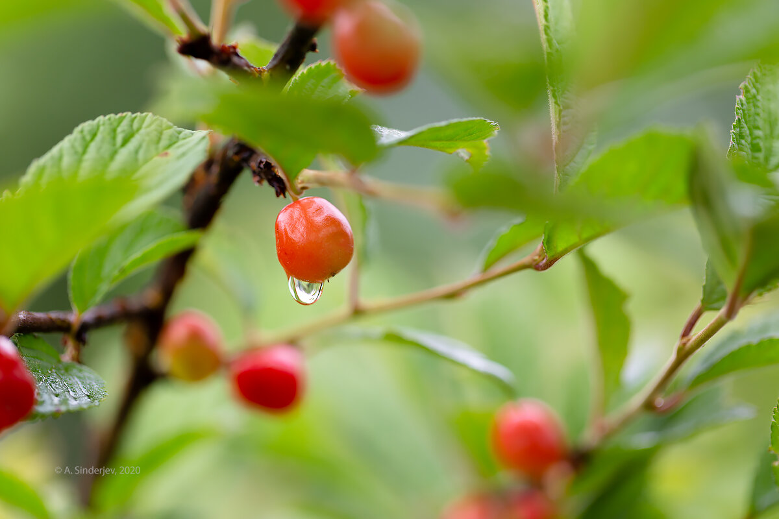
Prompt: Could you work out the distance between the blurred green leaf at <293, 127> and the green leaf at <124, 156>, in centimetres?
Response: 3.0

Prompt: closer one? the blurred green leaf at <293, 127> / the red cherry at <313, 240>
Response: blurred green leaf

Prompt: Does the red cherry at <313, 240> fit in 2.5 cm of space side to side?
Response: yes

